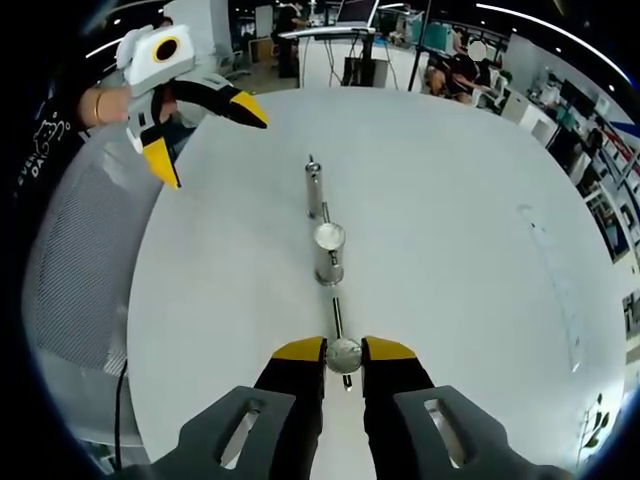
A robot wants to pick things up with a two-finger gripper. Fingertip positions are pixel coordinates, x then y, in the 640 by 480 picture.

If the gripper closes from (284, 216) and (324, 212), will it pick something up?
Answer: No

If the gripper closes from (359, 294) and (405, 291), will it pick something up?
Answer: No

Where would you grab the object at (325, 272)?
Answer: [[310, 278], [351, 244]]

